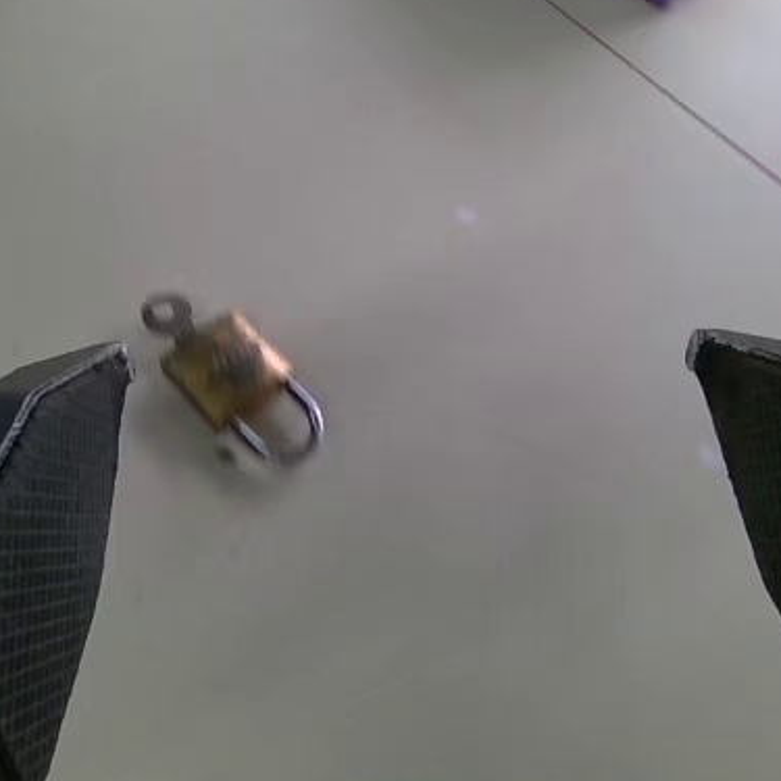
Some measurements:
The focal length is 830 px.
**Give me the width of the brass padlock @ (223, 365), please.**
2.4 cm.

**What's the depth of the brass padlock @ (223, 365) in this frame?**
19.3 cm.

